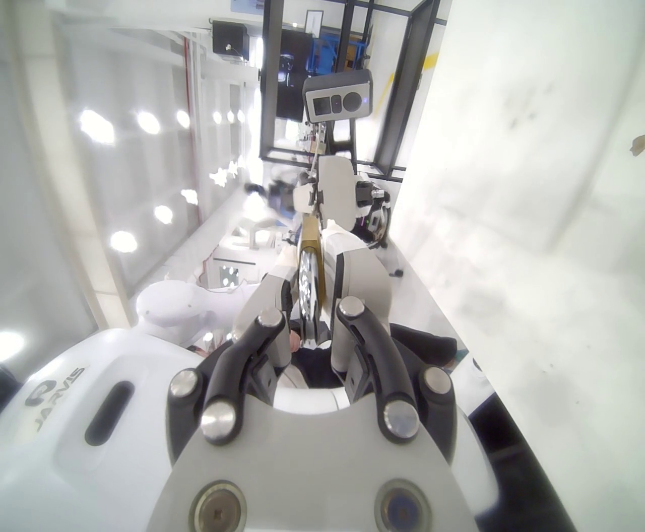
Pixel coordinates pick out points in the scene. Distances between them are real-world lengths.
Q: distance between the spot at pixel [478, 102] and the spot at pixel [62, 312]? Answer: 511 centimetres
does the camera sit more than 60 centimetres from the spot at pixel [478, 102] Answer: no
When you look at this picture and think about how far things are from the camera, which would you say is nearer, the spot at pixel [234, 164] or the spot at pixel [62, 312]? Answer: the spot at pixel [62, 312]
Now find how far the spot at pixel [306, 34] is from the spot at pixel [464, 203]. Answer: 379 centimetres
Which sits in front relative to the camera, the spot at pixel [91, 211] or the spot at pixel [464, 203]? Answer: the spot at pixel [464, 203]
